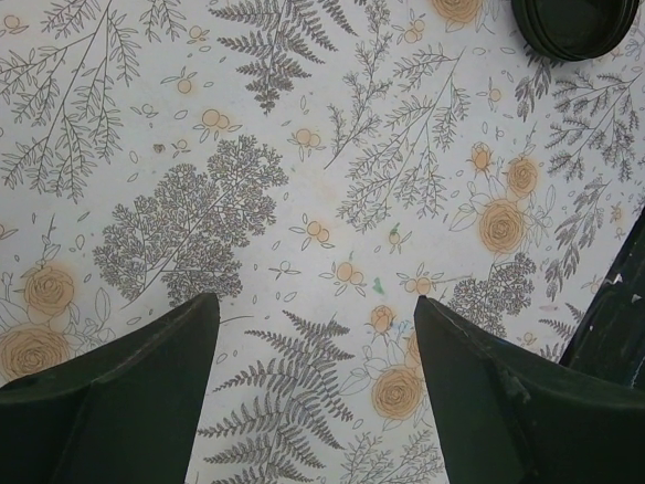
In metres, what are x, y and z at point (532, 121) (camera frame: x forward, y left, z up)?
(0.332, -0.161, 0.092)

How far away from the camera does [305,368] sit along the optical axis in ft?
0.966

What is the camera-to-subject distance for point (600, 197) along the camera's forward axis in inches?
13.82

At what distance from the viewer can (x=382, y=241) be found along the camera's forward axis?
305mm

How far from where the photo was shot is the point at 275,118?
283mm

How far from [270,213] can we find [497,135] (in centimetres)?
18.1

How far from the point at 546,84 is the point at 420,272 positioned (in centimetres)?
17.6

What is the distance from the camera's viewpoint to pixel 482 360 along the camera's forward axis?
0.295 ft

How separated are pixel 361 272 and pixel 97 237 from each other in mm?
170

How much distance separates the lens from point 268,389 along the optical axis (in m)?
0.288

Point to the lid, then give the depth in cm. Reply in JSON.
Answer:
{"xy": [578, 18], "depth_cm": 32.0}

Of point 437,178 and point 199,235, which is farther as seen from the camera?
point 437,178

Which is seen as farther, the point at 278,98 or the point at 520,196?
the point at 520,196

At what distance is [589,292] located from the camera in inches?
13.87

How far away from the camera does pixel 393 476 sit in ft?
1.033

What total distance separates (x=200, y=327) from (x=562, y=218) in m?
0.314

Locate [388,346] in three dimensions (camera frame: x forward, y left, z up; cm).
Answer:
(30.9, -4.7, -7.5)

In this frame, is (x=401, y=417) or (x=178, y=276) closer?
(x=178, y=276)
